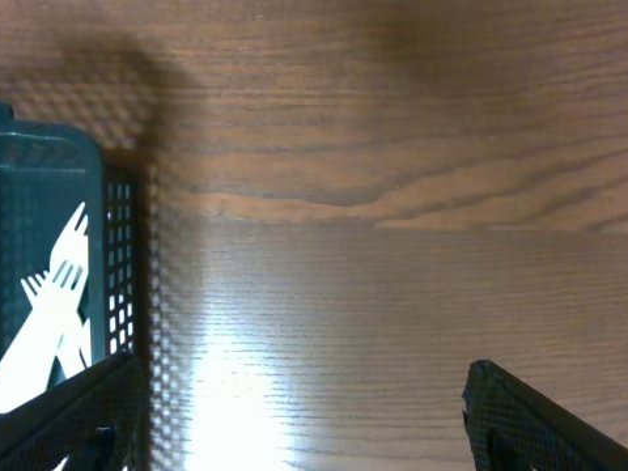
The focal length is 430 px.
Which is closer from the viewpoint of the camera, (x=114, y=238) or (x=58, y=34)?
(x=114, y=238)

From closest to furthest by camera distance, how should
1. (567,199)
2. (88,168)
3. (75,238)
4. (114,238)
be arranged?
1. (88,168)
2. (114,238)
3. (75,238)
4. (567,199)

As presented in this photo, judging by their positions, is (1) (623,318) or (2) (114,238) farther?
(1) (623,318)

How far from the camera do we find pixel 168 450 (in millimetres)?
295

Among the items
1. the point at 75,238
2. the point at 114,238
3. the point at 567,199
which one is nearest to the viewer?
the point at 114,238

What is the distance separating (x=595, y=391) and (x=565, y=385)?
0.02m

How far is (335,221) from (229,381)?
0.13 meters

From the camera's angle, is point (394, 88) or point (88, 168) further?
point (394, 88)

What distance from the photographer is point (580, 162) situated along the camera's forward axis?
0.940 ft

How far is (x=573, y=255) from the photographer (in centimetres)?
29.2

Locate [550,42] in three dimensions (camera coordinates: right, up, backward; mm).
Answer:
(154, 126, -279)

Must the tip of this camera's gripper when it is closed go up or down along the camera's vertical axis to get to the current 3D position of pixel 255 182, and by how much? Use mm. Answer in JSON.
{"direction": "up", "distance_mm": 70}

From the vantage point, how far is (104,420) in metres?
0.08

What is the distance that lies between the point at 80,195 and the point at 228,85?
12.1 centimetres

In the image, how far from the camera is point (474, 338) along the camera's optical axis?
0.29 m

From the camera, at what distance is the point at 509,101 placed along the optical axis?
282 mm

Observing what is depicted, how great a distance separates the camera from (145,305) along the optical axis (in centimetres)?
28.5

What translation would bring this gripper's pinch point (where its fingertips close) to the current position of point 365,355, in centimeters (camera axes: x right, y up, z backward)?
(3.8, -4.8, -19.8)

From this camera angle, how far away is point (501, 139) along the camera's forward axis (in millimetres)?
283

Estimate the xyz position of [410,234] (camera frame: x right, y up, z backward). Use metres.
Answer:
(0.064, 0.001, -0.287)

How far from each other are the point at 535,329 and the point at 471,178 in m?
0.11

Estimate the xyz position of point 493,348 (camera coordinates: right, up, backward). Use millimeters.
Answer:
(124, -78, -296)

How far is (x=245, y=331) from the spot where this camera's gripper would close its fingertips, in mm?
201

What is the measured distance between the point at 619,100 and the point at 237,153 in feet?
0.84

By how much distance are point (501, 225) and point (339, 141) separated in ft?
0.40

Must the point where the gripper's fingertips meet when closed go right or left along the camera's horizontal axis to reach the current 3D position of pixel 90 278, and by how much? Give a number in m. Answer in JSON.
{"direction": "left", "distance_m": 0.106}

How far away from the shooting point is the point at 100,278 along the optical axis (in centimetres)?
20.4
